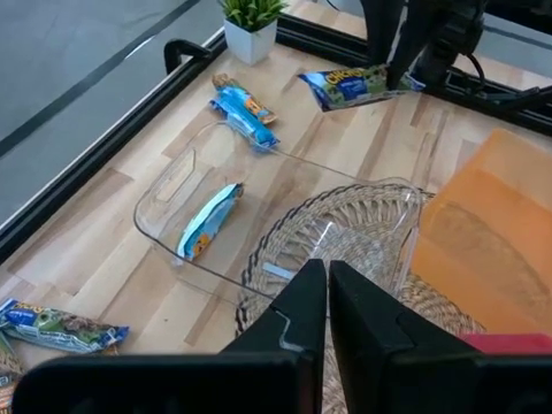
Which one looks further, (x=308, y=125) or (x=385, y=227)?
(x=308, y=125)

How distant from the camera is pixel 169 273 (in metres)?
0.432

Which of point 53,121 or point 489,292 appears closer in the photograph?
point 489,292

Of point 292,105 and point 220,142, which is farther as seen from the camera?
point 292,105

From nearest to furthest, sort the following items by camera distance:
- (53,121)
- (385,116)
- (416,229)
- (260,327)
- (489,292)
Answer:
(260,327) → (489,292) → (416,229) → (385,116) → (53,121)

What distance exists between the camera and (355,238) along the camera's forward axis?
46.5 centimetres

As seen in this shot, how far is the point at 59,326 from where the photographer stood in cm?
37.0

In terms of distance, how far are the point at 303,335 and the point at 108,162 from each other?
20.49 inches

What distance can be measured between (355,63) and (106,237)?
0.505 metres

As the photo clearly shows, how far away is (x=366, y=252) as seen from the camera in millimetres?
453

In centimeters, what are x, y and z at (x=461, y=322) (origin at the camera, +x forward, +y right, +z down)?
(40.6, 20.9, 13.0)

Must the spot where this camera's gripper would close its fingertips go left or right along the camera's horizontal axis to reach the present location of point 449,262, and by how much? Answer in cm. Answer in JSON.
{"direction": "right", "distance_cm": 16.6}

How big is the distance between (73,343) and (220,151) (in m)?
0.301

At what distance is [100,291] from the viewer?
415 millimetres

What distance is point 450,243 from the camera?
0.467 m

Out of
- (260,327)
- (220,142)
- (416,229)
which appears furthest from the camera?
(220,142)

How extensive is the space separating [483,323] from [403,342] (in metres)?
0.410

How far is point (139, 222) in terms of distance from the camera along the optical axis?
468 millimetres

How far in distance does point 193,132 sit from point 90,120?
4.643 feet

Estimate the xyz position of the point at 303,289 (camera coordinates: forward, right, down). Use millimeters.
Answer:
(84, 6, 18)

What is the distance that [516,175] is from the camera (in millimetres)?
522

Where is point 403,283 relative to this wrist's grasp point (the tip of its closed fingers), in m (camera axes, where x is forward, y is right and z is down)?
(0.322, 0.135, 0.070)

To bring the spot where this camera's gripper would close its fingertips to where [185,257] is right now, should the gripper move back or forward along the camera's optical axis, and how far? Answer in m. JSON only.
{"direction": "forward", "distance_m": 0.309}

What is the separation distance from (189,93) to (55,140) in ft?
4.383

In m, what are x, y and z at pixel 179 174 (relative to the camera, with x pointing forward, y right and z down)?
(0.516, -0.131, -0.045)

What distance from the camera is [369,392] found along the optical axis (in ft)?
0.217

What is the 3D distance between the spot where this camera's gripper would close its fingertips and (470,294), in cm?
34.4
